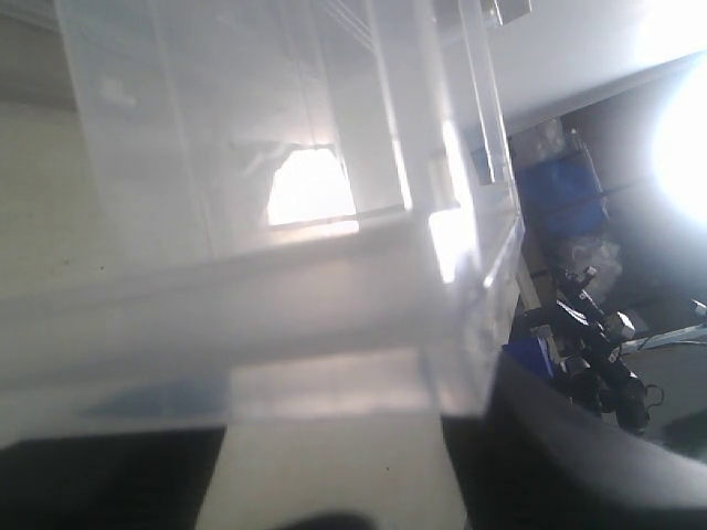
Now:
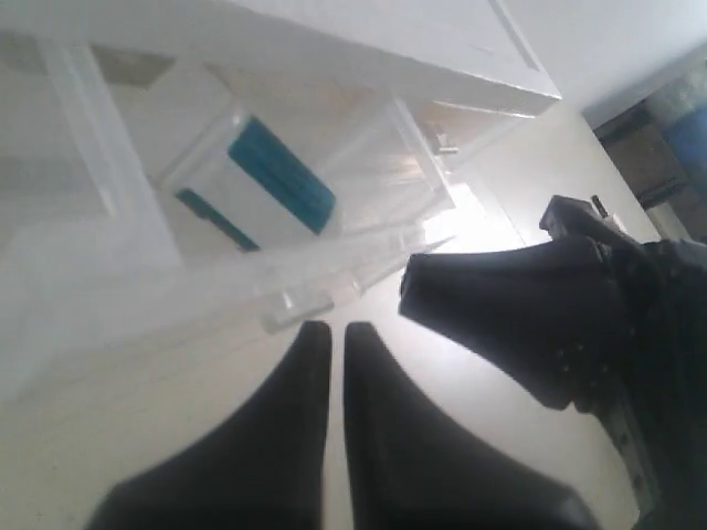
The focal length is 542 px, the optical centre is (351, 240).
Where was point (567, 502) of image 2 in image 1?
on the gripper
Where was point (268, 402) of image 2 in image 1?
on the gripper
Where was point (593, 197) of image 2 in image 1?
hidden
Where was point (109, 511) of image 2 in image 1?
on the gripper
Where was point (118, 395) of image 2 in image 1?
out of view
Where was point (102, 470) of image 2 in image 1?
out of view
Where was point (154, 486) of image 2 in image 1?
on the gripper
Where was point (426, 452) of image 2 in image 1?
on the gripper
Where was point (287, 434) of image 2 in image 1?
on the gripper
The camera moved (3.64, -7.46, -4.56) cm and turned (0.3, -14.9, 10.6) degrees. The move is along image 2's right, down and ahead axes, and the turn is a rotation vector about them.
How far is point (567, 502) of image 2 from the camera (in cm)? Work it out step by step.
Match in image 1: it moves with the camera, so can't triangulate
Depth ≈ 5.3 cm
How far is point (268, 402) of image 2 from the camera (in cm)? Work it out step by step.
Match in image 1: it moves with the camera, so can't triangulate
Depth ≈ 8.2 cm
